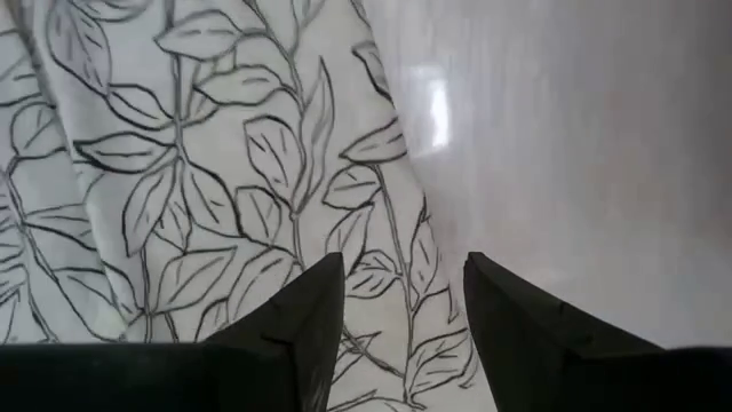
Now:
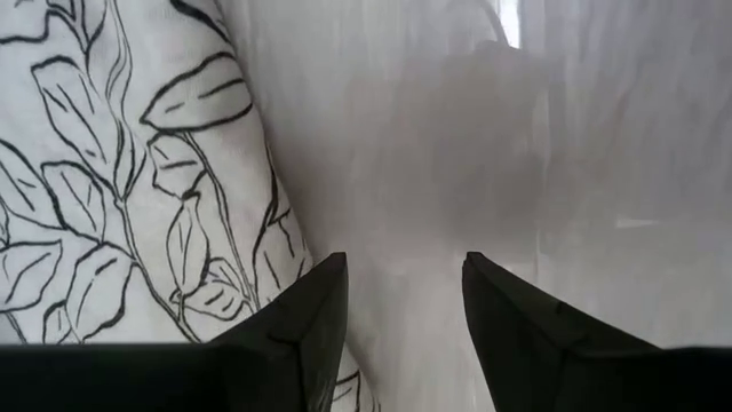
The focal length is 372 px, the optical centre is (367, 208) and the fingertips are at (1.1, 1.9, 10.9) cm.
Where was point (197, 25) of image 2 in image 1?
[387, 102]
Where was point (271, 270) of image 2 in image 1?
[424, 252]
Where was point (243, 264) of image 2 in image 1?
[401, 249]
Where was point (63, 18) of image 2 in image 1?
[289, 93]
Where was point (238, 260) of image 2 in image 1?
[397, 246]
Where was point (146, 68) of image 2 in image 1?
[353, 124]
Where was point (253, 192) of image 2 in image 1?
[414, 200]
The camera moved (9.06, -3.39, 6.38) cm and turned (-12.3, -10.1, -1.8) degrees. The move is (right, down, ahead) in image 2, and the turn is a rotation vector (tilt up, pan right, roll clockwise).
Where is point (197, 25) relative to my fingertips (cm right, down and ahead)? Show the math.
Same point in image 1: (387, 102)
Lens distortion: small
Corrected for the turn = (387, 102) rotated by (12.3, 10.1, 1.8) degrees = (465, 6)
Shift in x = 465 - 197 = 268 px
Pixels from centre = 465 - 367 = 98 px
Depth = (focal length × move right - pixels from centre × move ahead) / shift = (372 × 9.06 - 98 × 6.38) / 268 = (3370.32 - 625.24) / 268 = 2745.08 / 268 = 10.2 cm
Right of the camera = (x - centre x) × depth / focal length = (197 - 367) × 10.2 / 372 = -4.7 cm
Down from the camera = (y - centre y) × depth / focal length = (25 - 208) × 10.2 / 372 = -5.0 cm
Offset = (right, down, depth) - fingertips = (-4.7, -5.0, 10.2) - (1.1, 1.9, 10.9) = (-5.8, -6.9, -0.7) cm
Between the fingers? no
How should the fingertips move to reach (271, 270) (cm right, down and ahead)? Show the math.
Same point in image 1: (424, 252)
Lens distortion: small
Corrected for the turn = (424, 252) rotated by (12.3, 10.1, 1.8) degrees = (493, 175)
Shift in x = 493 - 271 = 222 px
Pixels from centre = 493 - 367 = 126 px
Depth = (focal length × move right - pixels from centre × move ahead) / shift = (372 × 9.06 - 126 × 6.38) / 222 = (3370.32 - 803.88) / 222 = 2566.44 / 222 = 11.6 cm
Right of the camera = (x - centre x) × depth / focal length = (271 - 367) × 11.6 / 372 = -3.0 cm
Down from the camera = (y - centre y) × depth / focal length = (270 - 208) × 11.6 / 372 = 1.9 cm
Offset = (right, down, depth) - fingertips = (-3.0, 1.9, 11.6) - (1.1, 1.9, 10.9) = (-4.1, 0.0, 0.7) cm
Between the fingers? maybe
